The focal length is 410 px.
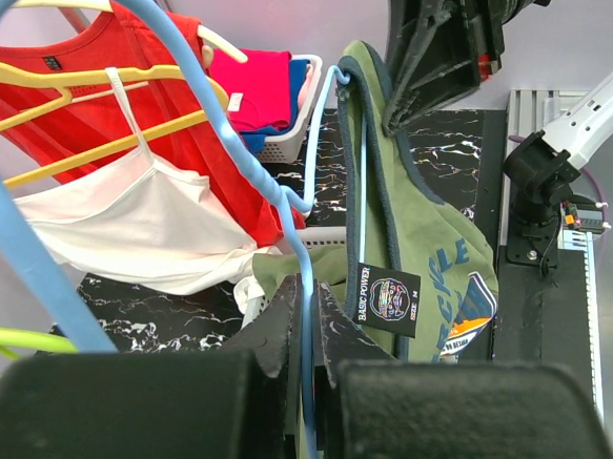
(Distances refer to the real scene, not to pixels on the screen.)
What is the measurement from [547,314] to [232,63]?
2.451 ft

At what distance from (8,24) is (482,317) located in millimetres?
799

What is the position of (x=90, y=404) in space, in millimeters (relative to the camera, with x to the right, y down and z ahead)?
(-17, 14, 32)

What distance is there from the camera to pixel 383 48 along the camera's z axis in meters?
0.84

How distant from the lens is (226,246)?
579mm

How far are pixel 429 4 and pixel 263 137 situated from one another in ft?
1.69

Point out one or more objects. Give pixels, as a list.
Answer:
- blue hanger (247, 166)

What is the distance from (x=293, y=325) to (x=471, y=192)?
2.240ft

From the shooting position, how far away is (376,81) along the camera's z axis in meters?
0.29

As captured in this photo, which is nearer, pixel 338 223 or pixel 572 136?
pixel 572 136

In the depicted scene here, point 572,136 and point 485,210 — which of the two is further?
point 485,210

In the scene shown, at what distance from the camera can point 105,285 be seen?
2.588 feet

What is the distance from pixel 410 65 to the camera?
0.960 ft

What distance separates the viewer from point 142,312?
730 millimetres

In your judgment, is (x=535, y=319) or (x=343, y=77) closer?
(x=343, y=77)

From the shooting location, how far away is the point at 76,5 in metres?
0.37

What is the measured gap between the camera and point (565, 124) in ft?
1.74

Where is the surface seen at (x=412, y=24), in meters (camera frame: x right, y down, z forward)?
(0.077, -0.149, 0.296)
